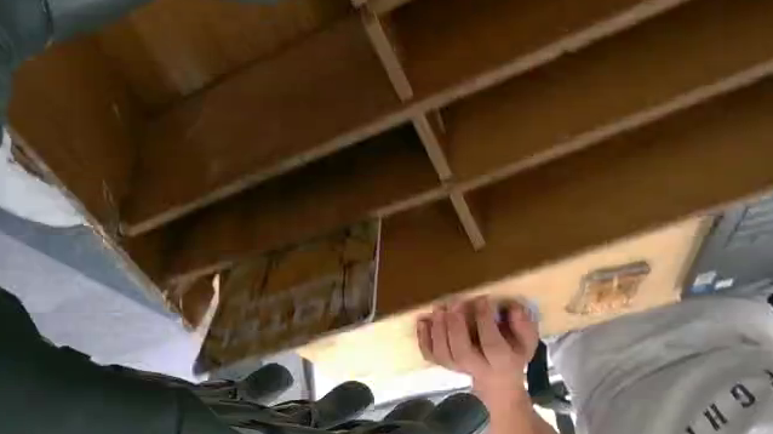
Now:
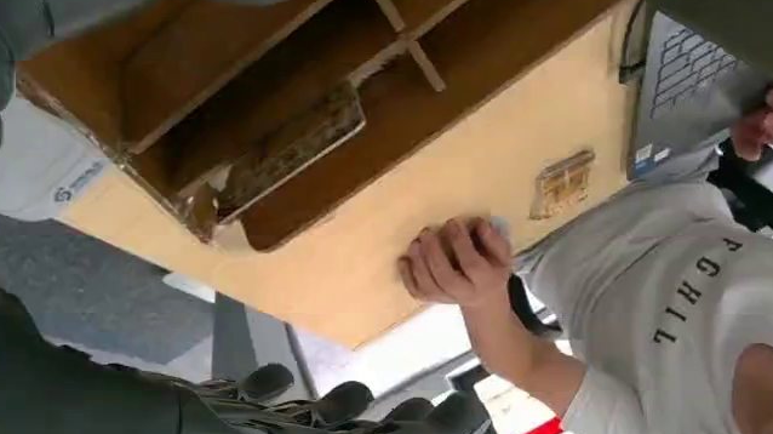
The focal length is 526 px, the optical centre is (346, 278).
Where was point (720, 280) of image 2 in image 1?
[752, 414]
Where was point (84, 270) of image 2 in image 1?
hidden
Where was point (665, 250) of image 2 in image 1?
[702, 364]
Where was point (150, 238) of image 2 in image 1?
hidden
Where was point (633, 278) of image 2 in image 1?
[659, 383]
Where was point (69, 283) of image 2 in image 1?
hidden
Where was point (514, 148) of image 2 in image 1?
hidden
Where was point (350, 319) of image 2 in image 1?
[357, 360]
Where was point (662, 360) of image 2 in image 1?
out of view
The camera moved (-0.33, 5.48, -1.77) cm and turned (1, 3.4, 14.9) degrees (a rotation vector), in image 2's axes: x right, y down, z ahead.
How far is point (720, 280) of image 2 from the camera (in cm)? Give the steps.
In image 1: (752, 414)
Lens distortion: small
With the camera's turn undone = (752, 414) rotated by (-1, -3.4, -14.9) degrees = (727, 317)
Disparity in y = 317 - 280 = 37 px
Pixels from centre = 317 - 278 = 39 px
Depth = (focal length * move down - pixels from centre * move ahead) / disparity = (526 * 5.48 - 39 * (-1.77)) / 37 = (2882.48 - (-69.03)) / 37 = 2951.51 / 37 = 79.8 cm
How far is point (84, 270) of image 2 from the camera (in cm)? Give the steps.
In image 1: hidden, so can't triangulate
Depth by eye: about 147.9 cm
